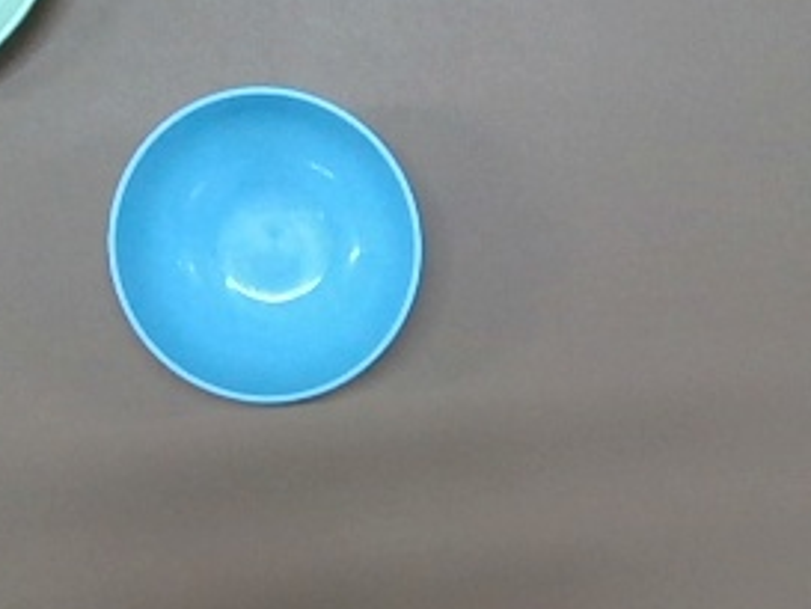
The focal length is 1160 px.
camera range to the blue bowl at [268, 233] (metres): 0.535
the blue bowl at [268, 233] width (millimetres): 135
